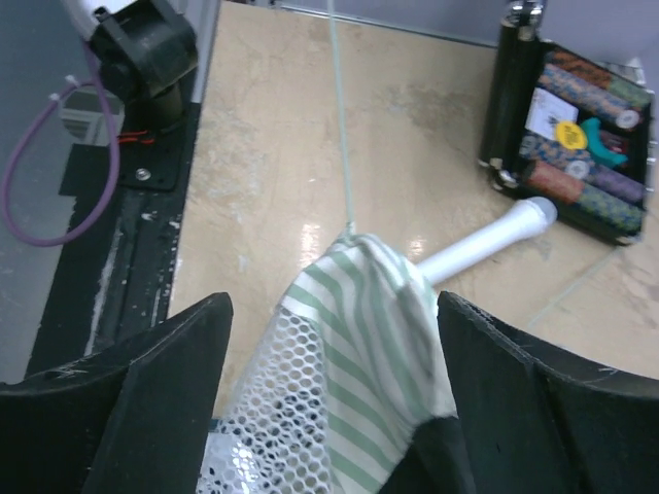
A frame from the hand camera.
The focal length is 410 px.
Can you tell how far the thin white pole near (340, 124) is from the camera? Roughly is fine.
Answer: 534mm.
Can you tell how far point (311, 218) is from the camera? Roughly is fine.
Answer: 482mm.
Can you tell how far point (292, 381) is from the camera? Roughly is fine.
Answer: 246mm.
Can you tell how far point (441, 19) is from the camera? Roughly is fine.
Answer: 669mm.
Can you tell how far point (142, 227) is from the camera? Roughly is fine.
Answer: 434mm.
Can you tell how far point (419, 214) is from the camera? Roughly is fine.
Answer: 513mm.
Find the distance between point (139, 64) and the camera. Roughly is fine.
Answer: 351mm.
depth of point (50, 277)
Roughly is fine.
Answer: 395mm.
